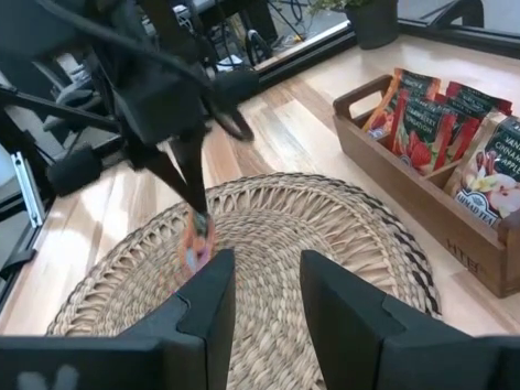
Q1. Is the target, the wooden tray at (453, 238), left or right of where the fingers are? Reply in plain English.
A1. In the photo, the wooden tray at (453, 238) is found to the right of the gripper.

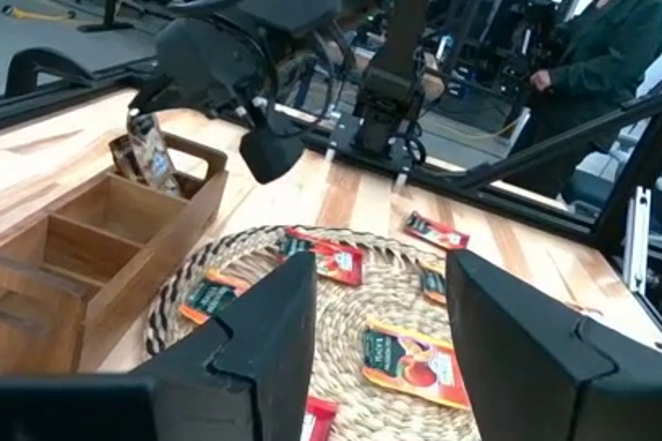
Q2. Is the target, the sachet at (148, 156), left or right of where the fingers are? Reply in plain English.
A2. In the photo, the sachet at (148, 156) is found to the left of the gripper.

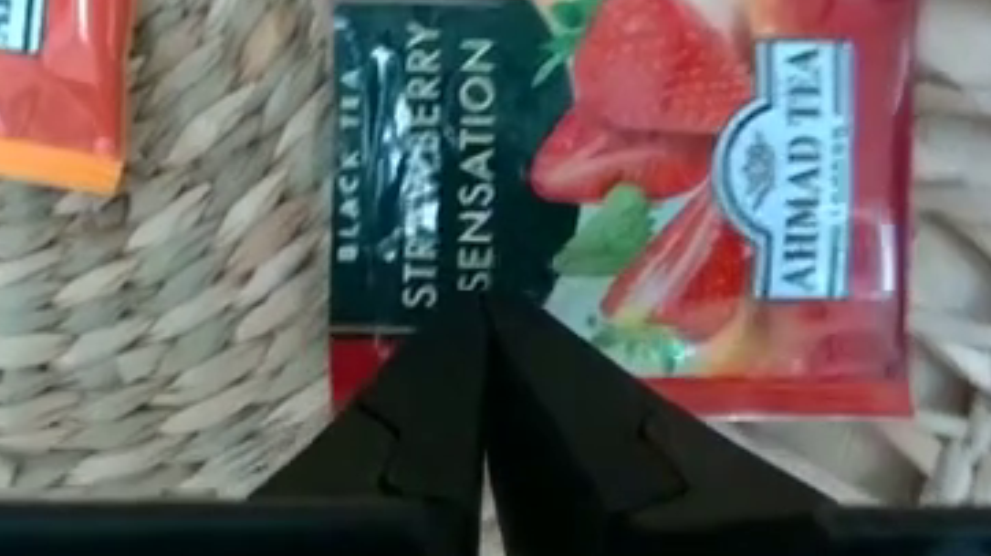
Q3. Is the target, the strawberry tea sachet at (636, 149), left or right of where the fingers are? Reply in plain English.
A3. In the photo, the strawberry tea sachet at (636, 149) is found to the right of the gripper.

